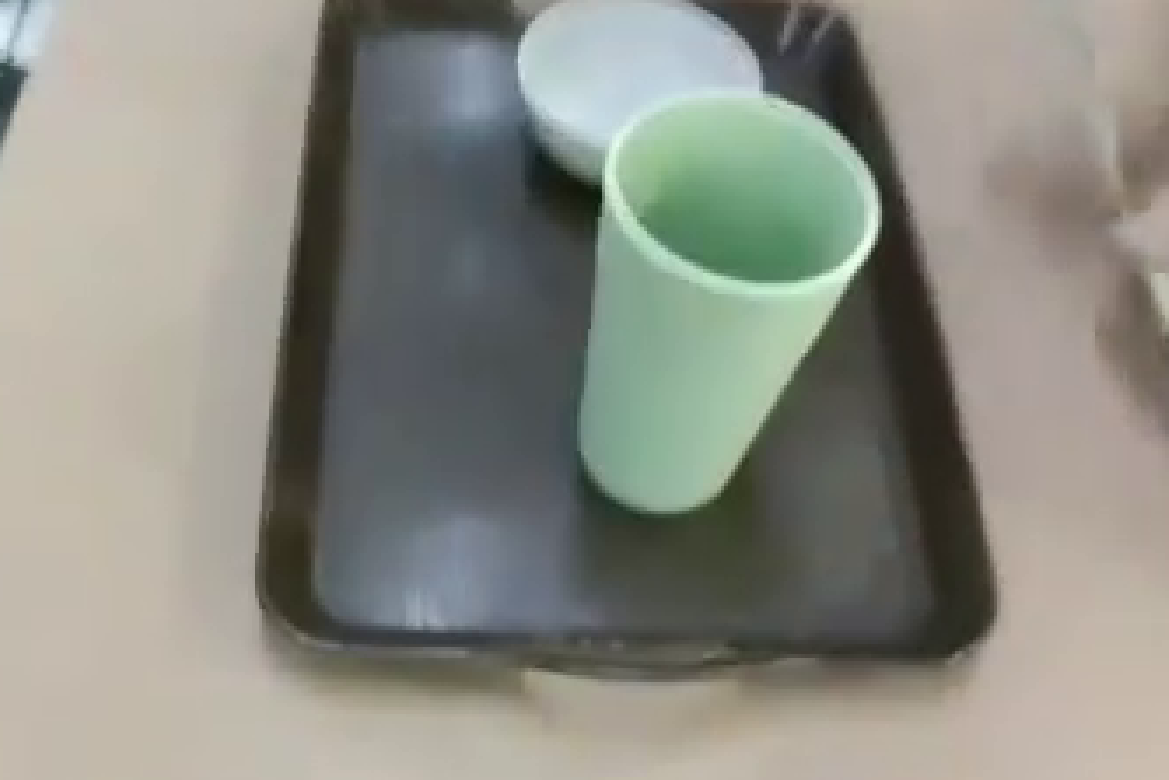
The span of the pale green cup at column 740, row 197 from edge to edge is eight centimetres.
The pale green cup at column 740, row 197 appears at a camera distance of forty-three centimetres.
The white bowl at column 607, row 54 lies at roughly sixty centimetres from the camera.
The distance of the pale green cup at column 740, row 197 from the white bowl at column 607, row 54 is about twenty centimetres.
